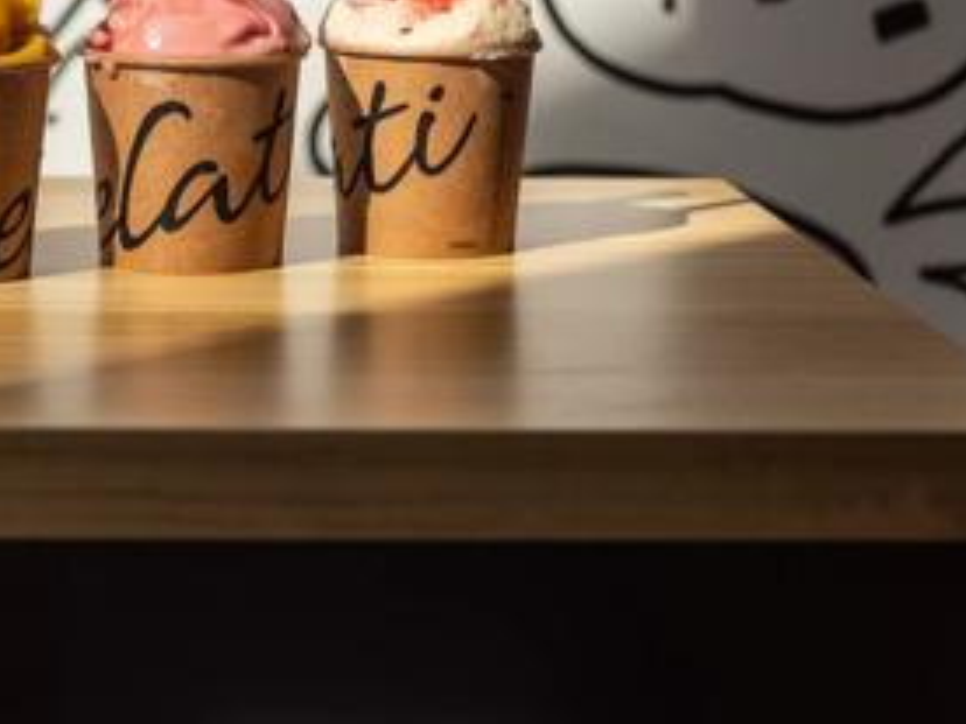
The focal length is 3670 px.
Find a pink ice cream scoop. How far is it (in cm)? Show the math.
Location: (197, 12)
Edge pixels: (106, 12), (299, 19)
Apparent span = sqrt((299 - 106)^2 + (19 - 12)^2) = 193 px
True span: about 6.5 cm
Distance = focal length * true span / apparent span = 3670 * 6.5 / 193 = 123.6 cm
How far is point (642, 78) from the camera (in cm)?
169.5
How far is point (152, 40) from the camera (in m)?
1.229
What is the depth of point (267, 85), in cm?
123.2
